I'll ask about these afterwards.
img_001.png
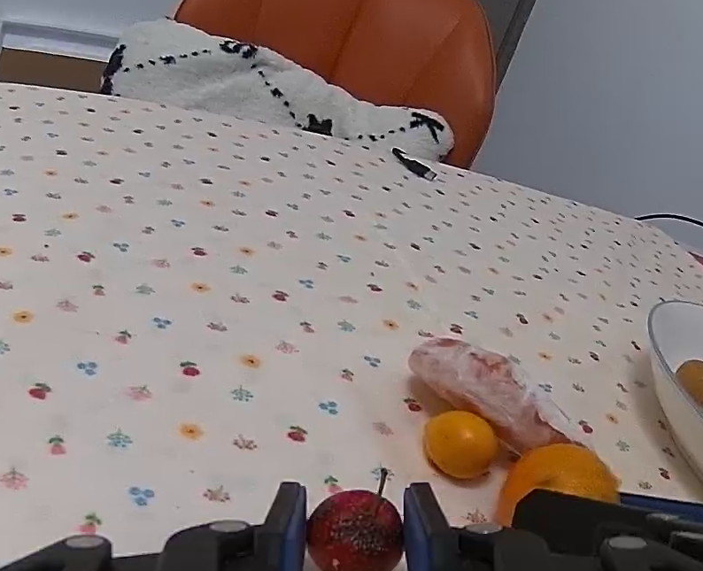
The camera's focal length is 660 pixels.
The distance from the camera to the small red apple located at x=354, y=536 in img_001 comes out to fourteen centimetres.
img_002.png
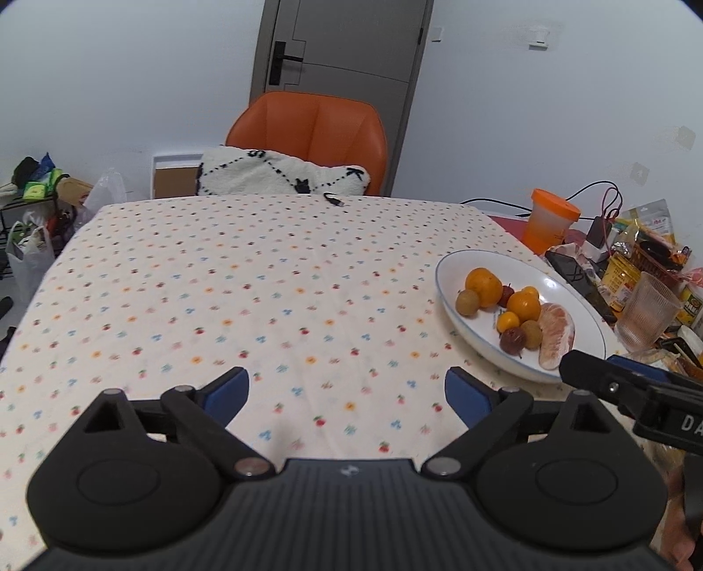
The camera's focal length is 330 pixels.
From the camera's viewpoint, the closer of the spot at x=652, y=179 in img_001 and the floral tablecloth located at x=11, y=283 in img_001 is the floral tablecloth located at x=11, y=283 in img_001.
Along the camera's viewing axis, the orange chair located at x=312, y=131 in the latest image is ninety centimetres out.
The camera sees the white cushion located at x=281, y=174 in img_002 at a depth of eighty-one centimetres.
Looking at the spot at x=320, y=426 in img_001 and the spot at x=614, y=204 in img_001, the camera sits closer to the spot at x=320, y=426 in img_001.
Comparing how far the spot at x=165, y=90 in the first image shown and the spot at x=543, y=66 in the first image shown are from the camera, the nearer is the spot at x=165, y=90 in the first image shown.
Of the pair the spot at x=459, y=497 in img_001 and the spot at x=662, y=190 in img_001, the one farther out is the spot at x=662, y=190 in img_001.
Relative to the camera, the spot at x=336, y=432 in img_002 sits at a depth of twenty centimetres.
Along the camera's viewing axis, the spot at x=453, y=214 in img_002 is fifty-seven centimetres out.
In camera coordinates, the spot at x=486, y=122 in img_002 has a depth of one hundred fourteen centimetres.
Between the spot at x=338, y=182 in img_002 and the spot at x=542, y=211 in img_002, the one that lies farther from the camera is the spot at x=338, y=182 in img_002.
